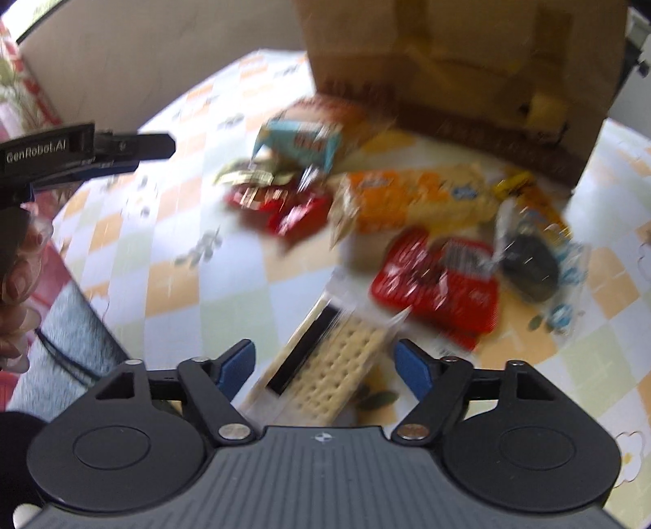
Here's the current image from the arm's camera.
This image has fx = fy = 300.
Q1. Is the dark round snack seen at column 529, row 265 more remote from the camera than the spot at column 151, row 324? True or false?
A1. false

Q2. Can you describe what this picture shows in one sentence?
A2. A black gripper with blue-tipped jaws faces a group of packaged snacks on a table with a checkered pastel cloth, with a brown box behind them and a person's hand at the left.

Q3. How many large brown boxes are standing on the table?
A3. Just one

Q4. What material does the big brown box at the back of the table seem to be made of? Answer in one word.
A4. Cardboard

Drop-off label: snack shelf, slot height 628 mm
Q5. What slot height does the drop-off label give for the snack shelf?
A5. 628 mm

